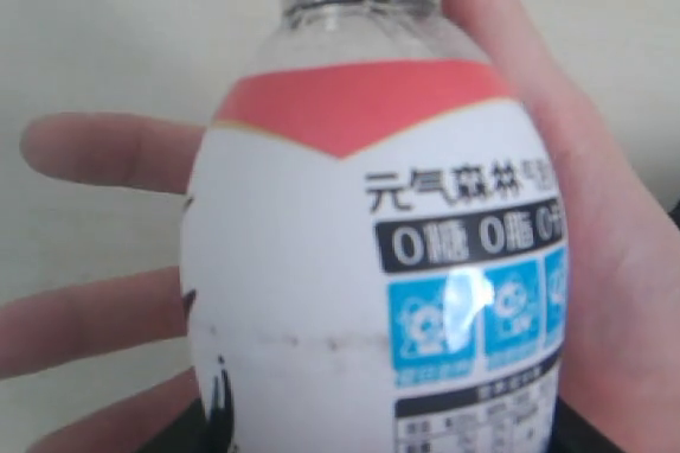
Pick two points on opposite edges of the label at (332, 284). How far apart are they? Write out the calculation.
Actual size ≈ 5.6 cm
Opposite edges: (181, 284), (566, 284)
Apparent size = 566 - 181 = 385 px
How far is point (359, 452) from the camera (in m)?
0.07
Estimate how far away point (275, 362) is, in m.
0.07
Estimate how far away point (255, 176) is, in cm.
7.6
